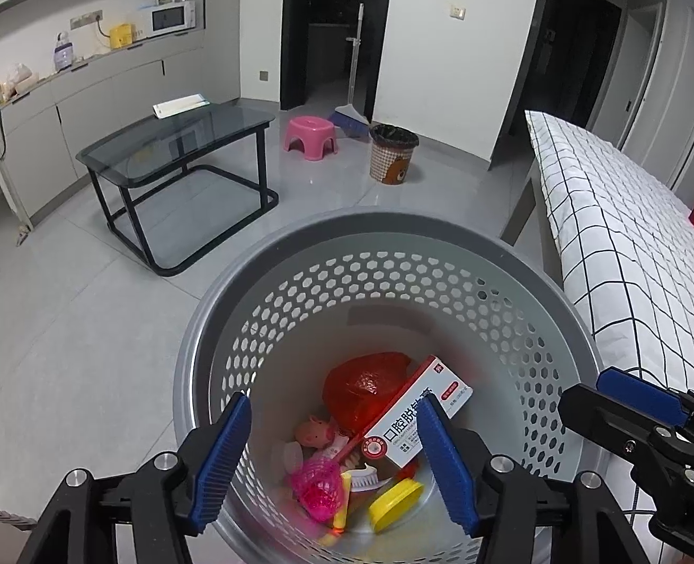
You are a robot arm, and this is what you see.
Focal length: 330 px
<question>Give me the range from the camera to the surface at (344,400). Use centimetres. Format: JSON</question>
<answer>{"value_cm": 33.0}</answer>
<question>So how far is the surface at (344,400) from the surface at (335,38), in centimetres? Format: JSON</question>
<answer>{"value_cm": 332.2}</answer>
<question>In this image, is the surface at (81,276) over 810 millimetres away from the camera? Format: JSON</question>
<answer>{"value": true}</answer>
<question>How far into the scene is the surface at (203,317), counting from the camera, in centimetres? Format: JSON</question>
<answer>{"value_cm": 16.7}</answer>
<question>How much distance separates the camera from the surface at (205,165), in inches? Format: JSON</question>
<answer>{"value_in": 66.8}</answer>
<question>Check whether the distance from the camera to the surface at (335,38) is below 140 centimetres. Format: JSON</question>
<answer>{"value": false}</answer>
